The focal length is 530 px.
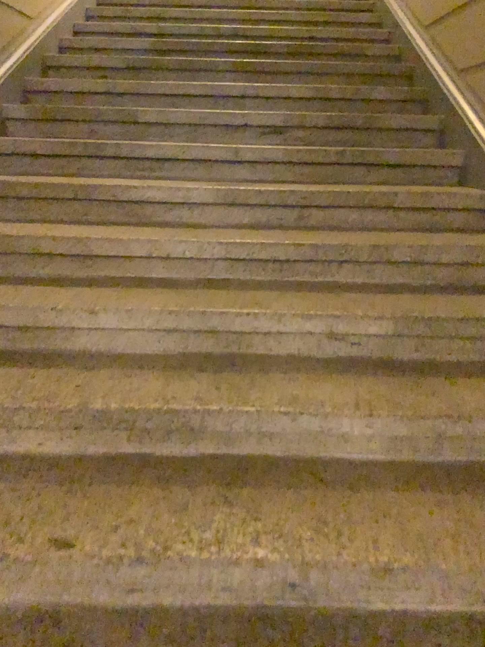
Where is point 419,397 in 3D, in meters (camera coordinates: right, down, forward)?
(0.48, 0.22, 1.43)

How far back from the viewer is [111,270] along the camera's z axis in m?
1.84

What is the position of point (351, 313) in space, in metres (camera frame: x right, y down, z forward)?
(0.33, -0.01, 1.62)

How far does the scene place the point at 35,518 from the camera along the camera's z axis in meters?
1.15

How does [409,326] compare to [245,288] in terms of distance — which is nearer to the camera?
[409,326]

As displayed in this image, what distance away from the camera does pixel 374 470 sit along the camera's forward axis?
1.35 metres

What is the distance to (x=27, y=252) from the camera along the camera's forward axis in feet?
6.21

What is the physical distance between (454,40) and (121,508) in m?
2.58

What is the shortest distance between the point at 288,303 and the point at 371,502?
2.11 feet

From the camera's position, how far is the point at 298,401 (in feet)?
4.56

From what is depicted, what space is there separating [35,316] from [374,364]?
3.40 feet

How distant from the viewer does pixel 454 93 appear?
2.44 meters

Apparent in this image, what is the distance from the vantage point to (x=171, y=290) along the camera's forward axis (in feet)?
5.77

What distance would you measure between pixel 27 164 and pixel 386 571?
2097mm

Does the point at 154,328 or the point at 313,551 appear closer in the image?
the point at 313,551

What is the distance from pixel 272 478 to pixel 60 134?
1.97 metres

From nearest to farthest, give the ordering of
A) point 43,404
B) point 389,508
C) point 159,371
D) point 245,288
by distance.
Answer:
point 389,508 < point 43,404 < point 159,371 < point 245,288

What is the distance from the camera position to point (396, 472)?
4.42 ft

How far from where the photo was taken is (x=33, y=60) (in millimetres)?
3125

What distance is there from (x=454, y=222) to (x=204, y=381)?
3.88ft

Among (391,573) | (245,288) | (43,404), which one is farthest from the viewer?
(245,288)

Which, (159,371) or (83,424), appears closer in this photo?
(83,424)

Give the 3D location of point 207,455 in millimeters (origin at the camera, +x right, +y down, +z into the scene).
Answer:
(-89, 357, 1373)
